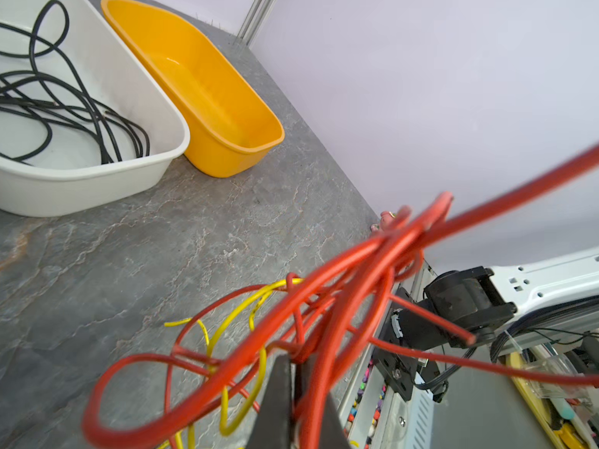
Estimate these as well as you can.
| range to pixel (x=401, y=87) (cm) | 61.5 |
| pixel (x=417, y=256)/pixel (x=535, y=270) farther from lens | pixel (x=535, y=270) |
| measured depth of pixel (x=50, y=101) (cm) | 24.6 |
| measured distance pixel (x=115, y=204) to pixel (x=535, y=270) (cm) | 49.5 |
| farther object (pixel (x=244, y=19) | pixel (x=115, y=204)) | pixel (x=244, y=19) |
